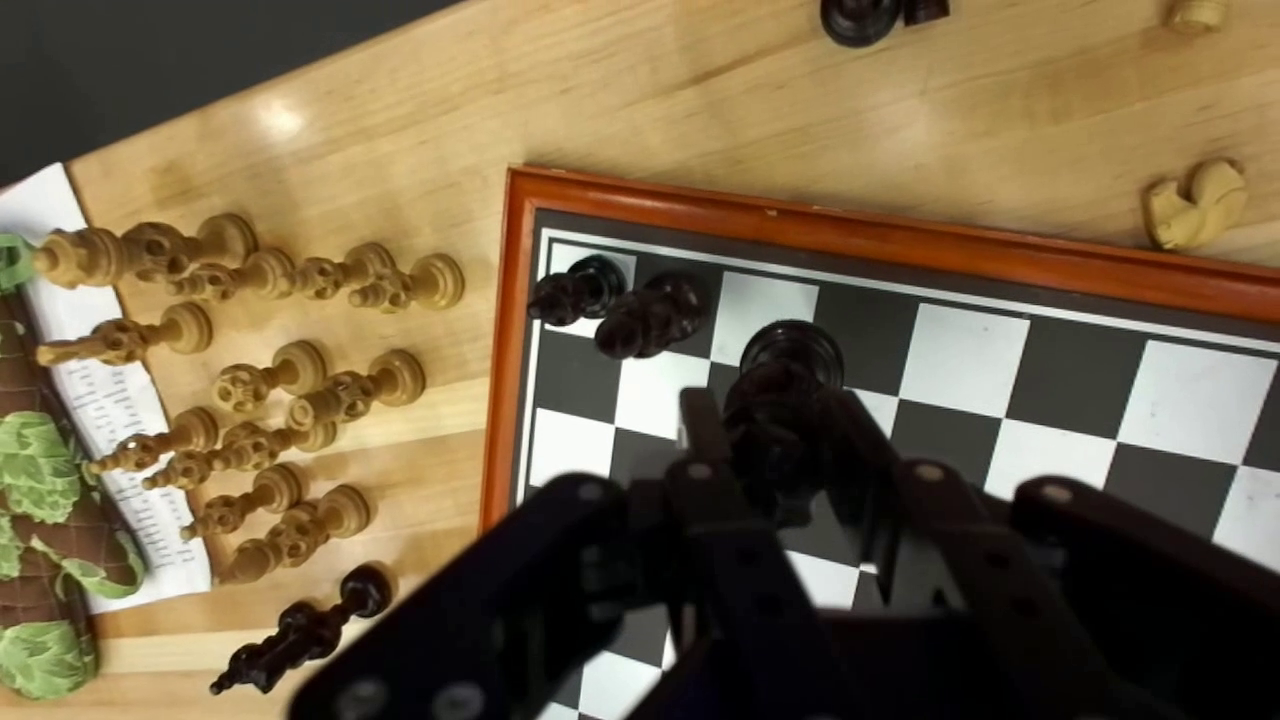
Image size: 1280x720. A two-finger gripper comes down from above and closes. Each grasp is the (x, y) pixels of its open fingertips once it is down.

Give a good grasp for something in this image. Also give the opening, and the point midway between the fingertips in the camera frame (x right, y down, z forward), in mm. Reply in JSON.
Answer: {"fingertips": [[262, 511], [306, 582]], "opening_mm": 43, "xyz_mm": [-182, 96, 375]}

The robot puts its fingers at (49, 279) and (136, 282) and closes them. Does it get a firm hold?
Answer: No

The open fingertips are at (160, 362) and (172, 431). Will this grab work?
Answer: No

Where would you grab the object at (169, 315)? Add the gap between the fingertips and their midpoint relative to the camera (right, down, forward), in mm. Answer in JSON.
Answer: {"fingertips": [[98, 316], [111, 370]], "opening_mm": 28, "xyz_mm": [-275, -9, 377]}

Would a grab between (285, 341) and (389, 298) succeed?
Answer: No

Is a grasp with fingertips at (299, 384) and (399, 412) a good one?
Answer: Yes

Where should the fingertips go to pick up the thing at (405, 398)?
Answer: [[333, 360], [364, 429]]

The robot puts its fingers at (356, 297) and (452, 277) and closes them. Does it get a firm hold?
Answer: Yes

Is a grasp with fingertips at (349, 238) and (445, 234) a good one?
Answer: No

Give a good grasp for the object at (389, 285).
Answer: [[396, 250], [401, 325]]

